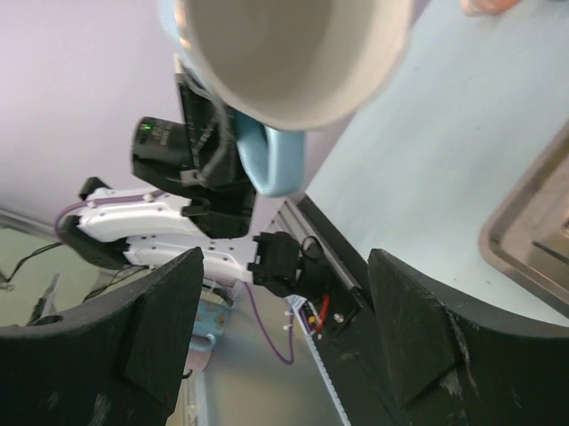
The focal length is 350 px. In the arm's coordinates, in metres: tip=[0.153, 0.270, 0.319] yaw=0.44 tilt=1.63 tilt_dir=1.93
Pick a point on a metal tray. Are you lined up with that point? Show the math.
Metal tray: pixel (524, 239)
Where the gripper would land if lowered straight down: right of the picture
Error right in the picture ≈ 0.024 m, ignoring height (the point only appears left of the landing spot because of the viewpoint)
Error up in the picture ≈ 0.147 m
Picture right, in the arm's axes = (cos(yaw), sin(yaw)) = (cos(0.44), sin(0.44)) = (0.905, 0.426)
Picture up, in the arm's axes = (-sin(yaw), cos(yaw)) = (-0.426, 0.905)
Move = error right × picture right + error up × picture up = 0.024 × (0.905, 0.426) + 0.147 × (-0.426, 0.905) = (-0.041, 0.143) m
Goal = tip + move = (0.153, 0.270) + (-0.041, 0.143) = (0.112, 0.413) m
Length of the move = √((-0.041)² + 0.143²) = 0.149 m
Lined up (within 0.02 m)? 0.149 ≥ 0.02, so no
